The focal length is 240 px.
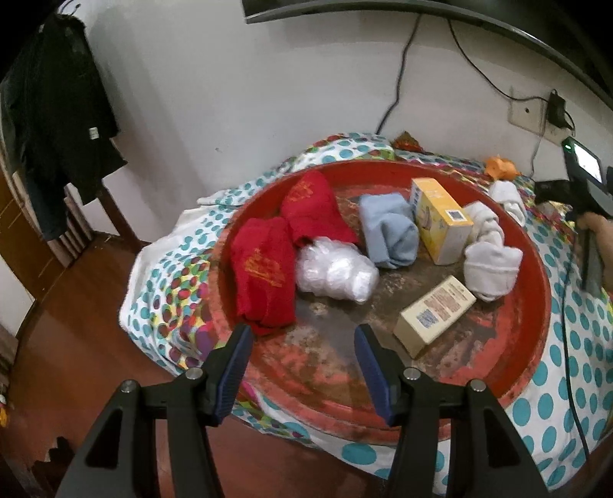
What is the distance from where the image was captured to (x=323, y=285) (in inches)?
7.04

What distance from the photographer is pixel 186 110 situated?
51.6 centimetres

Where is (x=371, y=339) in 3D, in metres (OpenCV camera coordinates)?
(0.031, 0.034, 0.099)

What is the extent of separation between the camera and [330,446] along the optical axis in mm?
120

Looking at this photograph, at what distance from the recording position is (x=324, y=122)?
45.2 cm

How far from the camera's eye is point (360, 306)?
0.19 m

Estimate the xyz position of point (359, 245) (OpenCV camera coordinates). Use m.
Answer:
(0.058, -0.019, 0.235)

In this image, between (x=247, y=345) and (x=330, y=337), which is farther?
(x=330, y=337)

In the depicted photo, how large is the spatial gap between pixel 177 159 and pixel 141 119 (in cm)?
23.7

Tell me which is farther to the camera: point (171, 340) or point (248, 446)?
point (248, 446)

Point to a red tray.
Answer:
(536, 276)

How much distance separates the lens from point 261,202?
259mm

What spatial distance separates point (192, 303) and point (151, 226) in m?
1.00

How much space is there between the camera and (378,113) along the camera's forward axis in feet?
1.29

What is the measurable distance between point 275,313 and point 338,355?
5.5 centimetres

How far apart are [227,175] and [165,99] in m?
0.34

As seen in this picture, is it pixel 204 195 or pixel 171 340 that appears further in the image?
pixel 204 195

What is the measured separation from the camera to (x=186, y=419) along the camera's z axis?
0.170 ft
